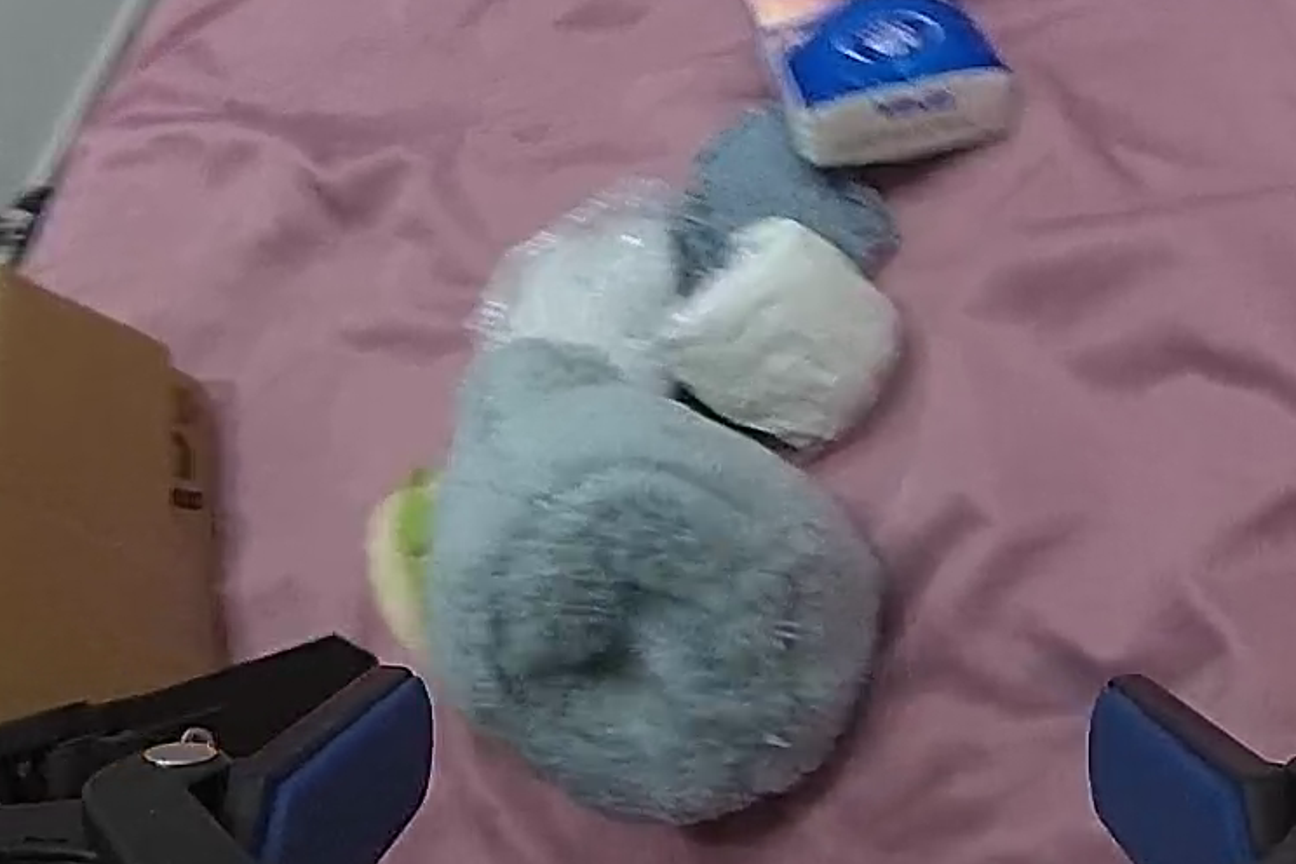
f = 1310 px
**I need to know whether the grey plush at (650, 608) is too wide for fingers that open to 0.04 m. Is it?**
yep

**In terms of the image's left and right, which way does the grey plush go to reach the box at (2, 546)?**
left

